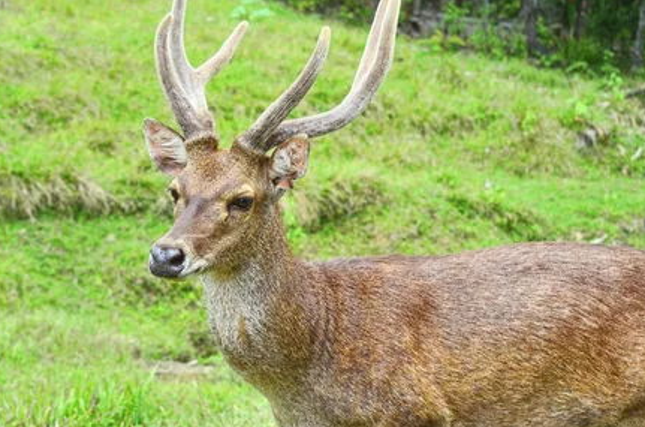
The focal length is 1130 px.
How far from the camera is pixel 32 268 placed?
9138mm

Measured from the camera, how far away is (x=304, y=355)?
3.80 metres

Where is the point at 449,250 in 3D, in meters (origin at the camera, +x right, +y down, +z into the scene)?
(1.16, 0.34, 10.32)

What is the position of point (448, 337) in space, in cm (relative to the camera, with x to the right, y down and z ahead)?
(43, 43, 392)

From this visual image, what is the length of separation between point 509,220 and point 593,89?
164 inches

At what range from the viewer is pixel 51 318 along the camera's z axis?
27.5 ft

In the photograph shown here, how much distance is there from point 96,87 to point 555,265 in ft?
27.2

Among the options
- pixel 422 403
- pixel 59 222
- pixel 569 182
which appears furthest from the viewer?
pixel 569 182

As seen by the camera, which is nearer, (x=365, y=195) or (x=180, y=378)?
(x=180, y=378)

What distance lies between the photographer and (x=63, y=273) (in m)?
9.22

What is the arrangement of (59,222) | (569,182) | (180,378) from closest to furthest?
(180,378), (59,222), (569,182)

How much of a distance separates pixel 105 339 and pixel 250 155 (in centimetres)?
474

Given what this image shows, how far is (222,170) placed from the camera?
374 centimetres

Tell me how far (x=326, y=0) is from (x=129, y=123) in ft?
22.8

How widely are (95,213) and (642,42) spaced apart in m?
8.96

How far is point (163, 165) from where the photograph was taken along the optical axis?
3998 millimetres

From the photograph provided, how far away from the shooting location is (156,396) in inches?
246

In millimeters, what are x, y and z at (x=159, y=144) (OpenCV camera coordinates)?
(-574, -242, 3967)

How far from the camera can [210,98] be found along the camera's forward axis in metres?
11.6

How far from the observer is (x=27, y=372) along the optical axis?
7058mm

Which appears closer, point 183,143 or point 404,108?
point 183,143

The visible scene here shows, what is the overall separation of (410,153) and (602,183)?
2.00m

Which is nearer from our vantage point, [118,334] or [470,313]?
[470,313]
